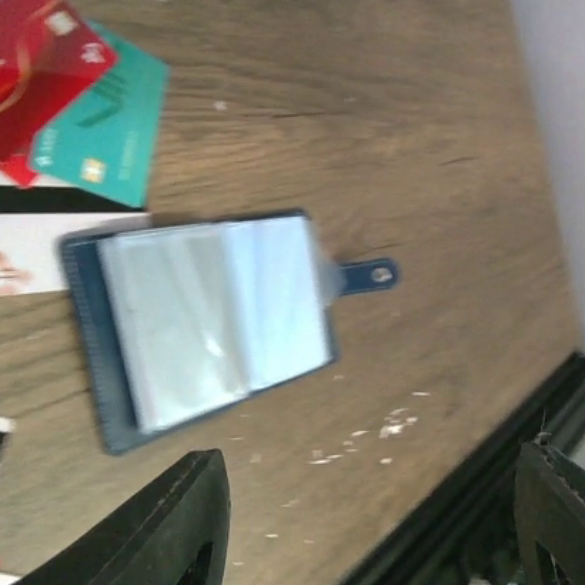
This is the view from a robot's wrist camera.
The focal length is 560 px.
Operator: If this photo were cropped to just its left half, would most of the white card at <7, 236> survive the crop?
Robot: Yes.
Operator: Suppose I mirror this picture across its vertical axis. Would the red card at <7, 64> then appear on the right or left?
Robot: Right.
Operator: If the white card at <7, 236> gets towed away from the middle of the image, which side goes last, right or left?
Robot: Right.
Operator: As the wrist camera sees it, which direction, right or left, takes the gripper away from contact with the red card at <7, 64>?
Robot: Right.
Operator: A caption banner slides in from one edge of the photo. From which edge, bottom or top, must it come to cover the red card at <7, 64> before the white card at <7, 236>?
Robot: Top.
